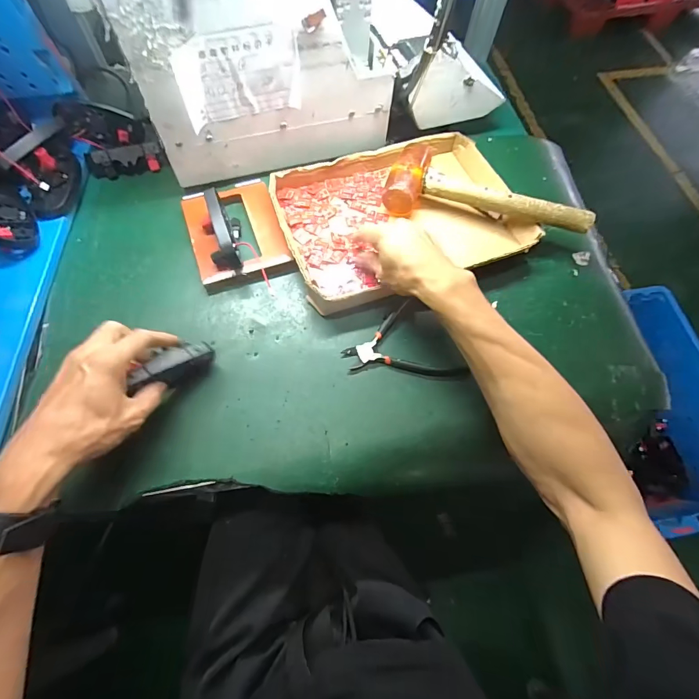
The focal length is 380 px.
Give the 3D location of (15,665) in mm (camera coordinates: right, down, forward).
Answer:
(-245, 231, 276)

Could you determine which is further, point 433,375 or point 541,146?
point 541,146

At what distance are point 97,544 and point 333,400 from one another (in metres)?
0.680

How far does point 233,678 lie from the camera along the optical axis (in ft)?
1.286

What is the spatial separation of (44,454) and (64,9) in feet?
2.162

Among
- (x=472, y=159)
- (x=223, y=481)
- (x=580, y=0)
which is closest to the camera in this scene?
(x=223, y=481)

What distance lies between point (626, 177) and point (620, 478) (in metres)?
1.762

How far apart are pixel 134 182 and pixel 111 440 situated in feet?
1.393

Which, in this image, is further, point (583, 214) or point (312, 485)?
point (583, 214)

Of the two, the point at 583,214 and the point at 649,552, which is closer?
the point at 649,552

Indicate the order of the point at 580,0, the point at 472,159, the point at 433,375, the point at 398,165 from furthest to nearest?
the point at 580,0
the point at 472,159
the point at 398,165
the point at 433,375

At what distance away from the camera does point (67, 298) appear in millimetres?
475

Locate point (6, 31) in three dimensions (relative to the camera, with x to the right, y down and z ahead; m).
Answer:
(-0.427, -0.396, 0.469)

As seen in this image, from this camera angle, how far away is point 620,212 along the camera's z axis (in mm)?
1622

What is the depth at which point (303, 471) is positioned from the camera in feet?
1.335

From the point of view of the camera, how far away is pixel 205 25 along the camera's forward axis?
391 millimetres

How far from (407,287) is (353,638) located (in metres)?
0.391

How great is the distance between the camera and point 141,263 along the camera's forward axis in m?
0.514

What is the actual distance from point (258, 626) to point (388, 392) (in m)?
0.297

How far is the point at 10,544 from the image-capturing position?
0.256 m

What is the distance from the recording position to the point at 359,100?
1.696 feet

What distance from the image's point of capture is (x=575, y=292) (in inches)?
20.13

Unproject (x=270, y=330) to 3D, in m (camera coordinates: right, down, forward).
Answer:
(-0.099, -0.024, 0.472)
